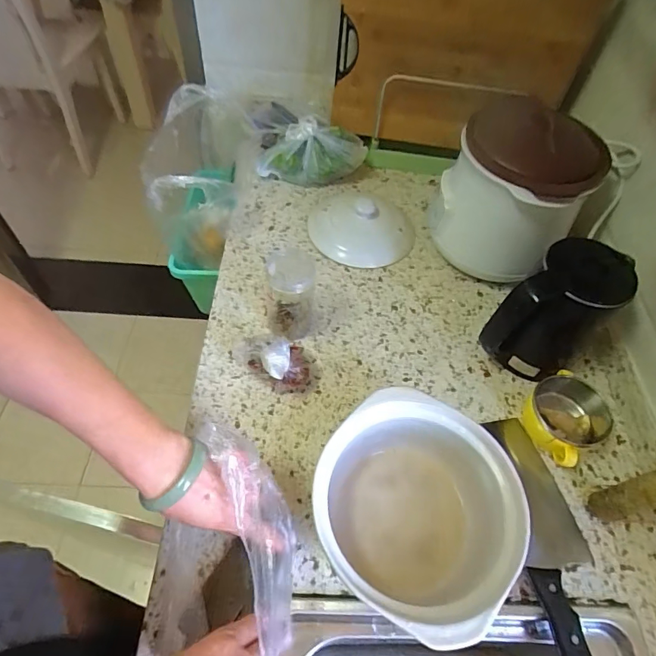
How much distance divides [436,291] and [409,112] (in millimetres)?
351

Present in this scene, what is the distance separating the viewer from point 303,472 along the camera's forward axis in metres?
0.525

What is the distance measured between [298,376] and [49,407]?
28.2cm

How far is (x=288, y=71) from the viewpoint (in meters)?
0.859

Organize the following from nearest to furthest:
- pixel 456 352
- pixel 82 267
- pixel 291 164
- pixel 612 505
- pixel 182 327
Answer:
pixel 612 505, pixel 456 352, pixel 291 164, pixel 182 327, pixel 82 267

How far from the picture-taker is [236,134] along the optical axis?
84.9cm

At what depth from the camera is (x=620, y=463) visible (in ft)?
1.842

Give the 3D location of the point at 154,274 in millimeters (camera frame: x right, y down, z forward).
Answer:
(-659, -203, 1672)

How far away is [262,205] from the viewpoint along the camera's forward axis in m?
0.795

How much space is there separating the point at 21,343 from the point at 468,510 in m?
0.476

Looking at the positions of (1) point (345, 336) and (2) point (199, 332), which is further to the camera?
(2) point (199, 332)

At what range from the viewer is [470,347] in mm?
652

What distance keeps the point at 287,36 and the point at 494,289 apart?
24.60 inches

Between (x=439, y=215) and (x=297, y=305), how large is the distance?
268 mm

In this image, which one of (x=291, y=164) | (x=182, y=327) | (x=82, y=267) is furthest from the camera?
(x=82, y=267)

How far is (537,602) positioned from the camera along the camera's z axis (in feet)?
1.500

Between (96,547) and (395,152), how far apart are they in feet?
3.658

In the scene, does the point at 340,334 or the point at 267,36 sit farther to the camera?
the point at 267,36

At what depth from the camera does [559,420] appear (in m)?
0.550

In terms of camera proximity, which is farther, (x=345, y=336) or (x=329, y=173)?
(x=329, y=173)

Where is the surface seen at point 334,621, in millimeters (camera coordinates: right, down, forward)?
(7, 302, 443)

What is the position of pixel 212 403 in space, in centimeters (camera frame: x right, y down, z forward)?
(-15.1, 9.8, 56.9)

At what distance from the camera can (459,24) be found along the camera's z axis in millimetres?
747
